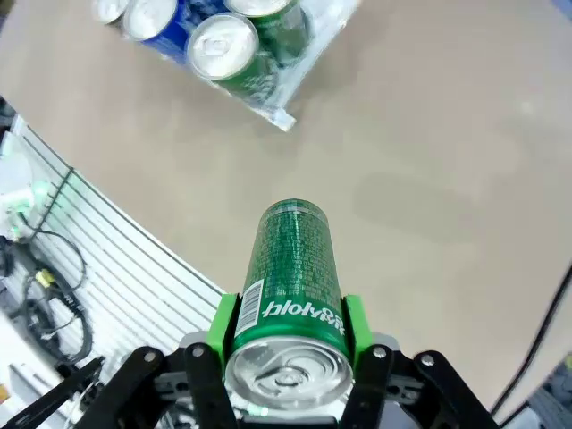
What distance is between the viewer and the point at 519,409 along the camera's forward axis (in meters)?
0.932

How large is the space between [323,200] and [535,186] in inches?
10.52

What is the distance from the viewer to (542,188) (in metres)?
0.303

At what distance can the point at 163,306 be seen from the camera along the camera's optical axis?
0.567 meters

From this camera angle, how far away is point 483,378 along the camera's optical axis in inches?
14.19

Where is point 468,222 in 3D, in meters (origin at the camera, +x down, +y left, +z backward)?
(0.001, -0.211, -0.329)

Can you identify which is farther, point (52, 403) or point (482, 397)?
point (52, 403)

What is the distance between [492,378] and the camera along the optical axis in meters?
0.358

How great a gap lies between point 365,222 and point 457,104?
172 mm

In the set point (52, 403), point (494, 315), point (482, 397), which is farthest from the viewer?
point (52, 403)

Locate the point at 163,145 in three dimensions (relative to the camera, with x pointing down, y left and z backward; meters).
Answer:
(-0.094, 0.151, -0.371)

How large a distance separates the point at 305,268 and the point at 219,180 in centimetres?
25.2

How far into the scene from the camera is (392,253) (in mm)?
351

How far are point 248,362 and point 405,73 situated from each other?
0.329 metres

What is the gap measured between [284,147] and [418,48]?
0.193m

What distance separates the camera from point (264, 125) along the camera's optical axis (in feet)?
1.141

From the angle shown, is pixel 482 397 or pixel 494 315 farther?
pixel 482 397

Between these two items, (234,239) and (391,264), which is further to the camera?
(234,239)

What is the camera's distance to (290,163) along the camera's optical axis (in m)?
0.351

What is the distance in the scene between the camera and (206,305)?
21.77 inches

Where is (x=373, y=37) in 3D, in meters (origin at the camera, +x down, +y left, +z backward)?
(-0.205, -0.098, -0.309)

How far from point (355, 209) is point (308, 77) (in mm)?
155

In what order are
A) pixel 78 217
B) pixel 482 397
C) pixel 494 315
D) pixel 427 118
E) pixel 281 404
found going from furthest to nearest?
pixel 78 217 → pixel 482 397 → pixel 494 315 → pixel 427 118 → pixel 281 404
